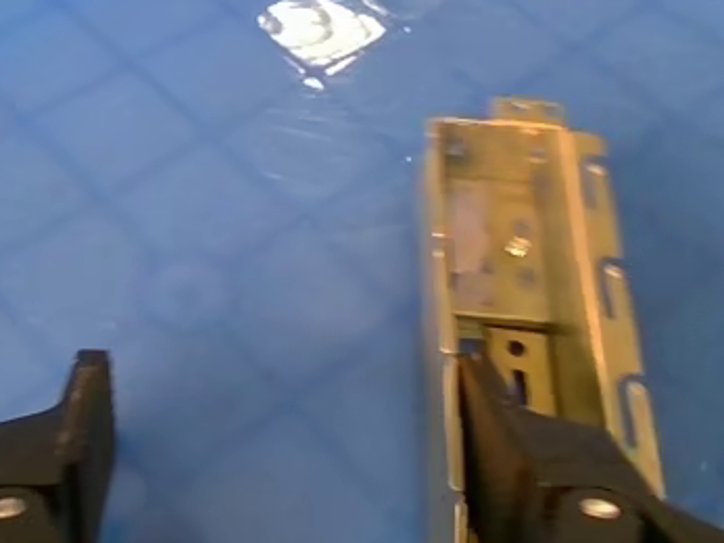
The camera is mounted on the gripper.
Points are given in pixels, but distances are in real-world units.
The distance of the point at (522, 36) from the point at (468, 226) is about 0.075 meters.
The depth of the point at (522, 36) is 0.259 meters.
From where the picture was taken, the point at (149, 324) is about 0.187 meters away.
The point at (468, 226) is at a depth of 0.208 meters.
